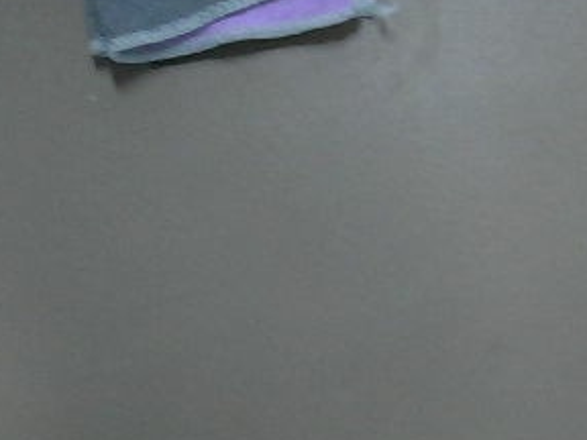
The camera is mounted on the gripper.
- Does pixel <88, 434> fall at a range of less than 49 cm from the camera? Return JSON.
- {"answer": true}
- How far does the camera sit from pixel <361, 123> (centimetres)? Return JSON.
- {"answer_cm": 38.3}
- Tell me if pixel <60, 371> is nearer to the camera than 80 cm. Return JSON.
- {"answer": true}
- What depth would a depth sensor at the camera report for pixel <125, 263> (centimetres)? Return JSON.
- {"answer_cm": 38.1}
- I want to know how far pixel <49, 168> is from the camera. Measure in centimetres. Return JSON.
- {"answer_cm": 39.4}
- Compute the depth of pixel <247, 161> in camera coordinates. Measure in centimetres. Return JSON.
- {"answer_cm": 38.5}
